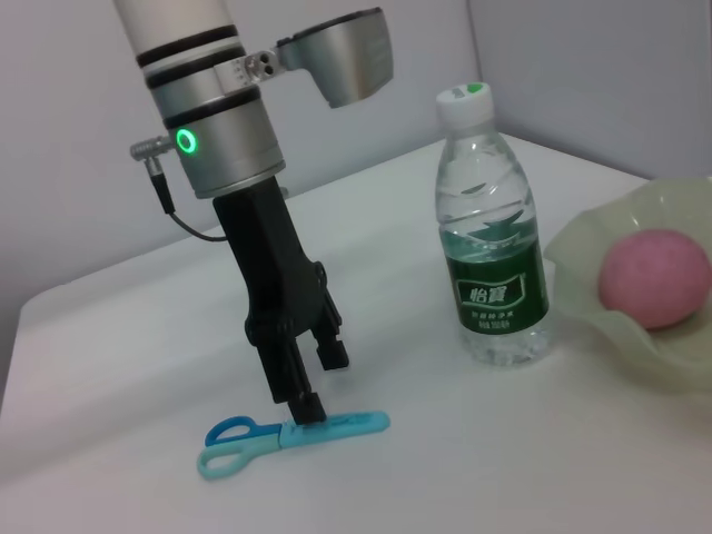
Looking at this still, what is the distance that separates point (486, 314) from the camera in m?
0.413

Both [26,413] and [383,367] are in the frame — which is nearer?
[383,367]

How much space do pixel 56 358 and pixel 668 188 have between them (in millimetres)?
529

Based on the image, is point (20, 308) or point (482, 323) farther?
point (20, 308)

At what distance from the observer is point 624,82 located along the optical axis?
2.002 feet

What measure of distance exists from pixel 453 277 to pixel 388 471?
0.122m

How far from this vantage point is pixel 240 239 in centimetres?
36.8

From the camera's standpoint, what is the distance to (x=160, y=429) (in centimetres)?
47.7

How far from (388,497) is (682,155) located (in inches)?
15.53

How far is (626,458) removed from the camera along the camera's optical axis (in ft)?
1.147

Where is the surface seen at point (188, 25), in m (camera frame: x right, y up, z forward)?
(-0.084, 0.118, 0.327)

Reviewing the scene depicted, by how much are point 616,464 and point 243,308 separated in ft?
1.178

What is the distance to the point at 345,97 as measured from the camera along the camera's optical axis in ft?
1.137

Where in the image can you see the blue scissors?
(293,434)

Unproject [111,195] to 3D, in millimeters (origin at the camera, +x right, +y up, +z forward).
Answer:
(-287, 85, 774)

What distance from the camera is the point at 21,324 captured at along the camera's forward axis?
70.4cm

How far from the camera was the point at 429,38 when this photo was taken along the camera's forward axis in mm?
847

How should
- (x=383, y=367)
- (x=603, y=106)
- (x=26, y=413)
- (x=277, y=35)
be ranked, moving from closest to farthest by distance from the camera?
(x=383, y=367)
(x=26, y=413)
(x=603, y=106)
(x=277, y=35)
